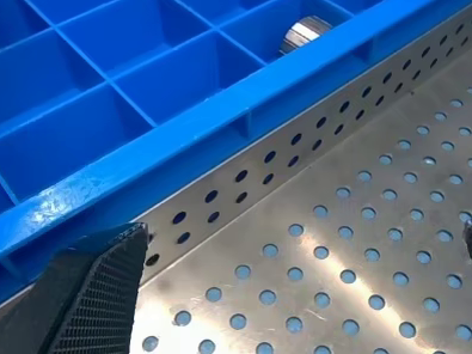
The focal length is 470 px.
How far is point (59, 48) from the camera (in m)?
0.238
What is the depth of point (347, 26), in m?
0.228
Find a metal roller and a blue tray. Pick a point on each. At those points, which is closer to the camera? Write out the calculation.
Metal roller: at (308, 28), depth ≈ 25.7 cm
Blue tray: at (46, 145), depth ≈ 20.8 cm
Depths: 20.8 < 25.7
Closer: blue tray
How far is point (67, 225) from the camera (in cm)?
15.7
